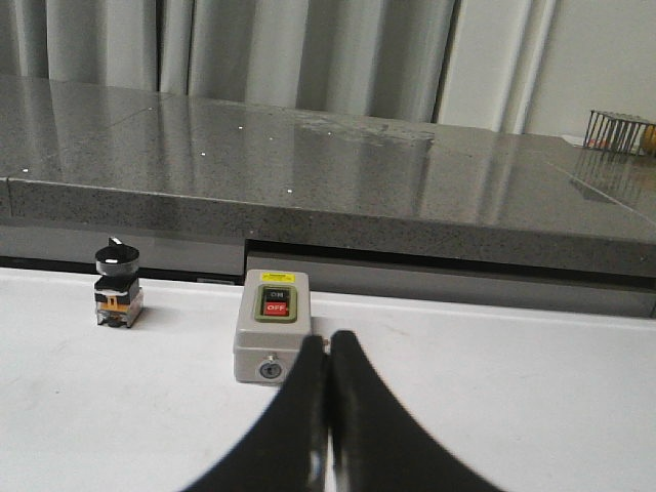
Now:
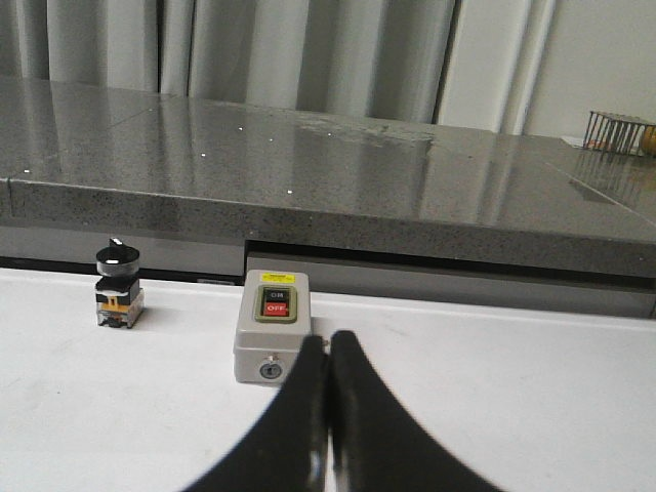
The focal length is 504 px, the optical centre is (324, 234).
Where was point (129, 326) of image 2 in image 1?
[128, 325]
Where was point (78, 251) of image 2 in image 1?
[77, 251]
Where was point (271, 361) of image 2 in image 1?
[270, 360]
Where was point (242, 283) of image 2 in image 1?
[242, 282]
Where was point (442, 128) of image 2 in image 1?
[442, 127]
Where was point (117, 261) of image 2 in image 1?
[116, 261]
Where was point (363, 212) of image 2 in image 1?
[363, 211]
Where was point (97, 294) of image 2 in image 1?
[97, 294]
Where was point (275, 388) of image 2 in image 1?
[274, 388]
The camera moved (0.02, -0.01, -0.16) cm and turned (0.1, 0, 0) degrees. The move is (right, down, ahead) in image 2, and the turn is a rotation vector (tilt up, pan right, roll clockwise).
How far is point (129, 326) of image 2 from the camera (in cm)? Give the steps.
Same point in image 1: (128, 325)
Lens distortion: small
With the camera's turn undone = (128, 325) rotated by (-0.1, 0, 0) degrees = (128, 326)
Shift in x = 128 - 129 = -1 px, too small to triangulate
Depth ~ 44.6 cm
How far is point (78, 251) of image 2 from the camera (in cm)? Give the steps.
Same point in image 1: (77, 251)
Lens distortion: small
With the camera's turn undone = (77, 251) rotated by (-0.1, 0, 0) degrees = (77, 252)
Shift in x = 77 - 78 = -1 px, too small to triangulate
Depth ~ 52.0 cm
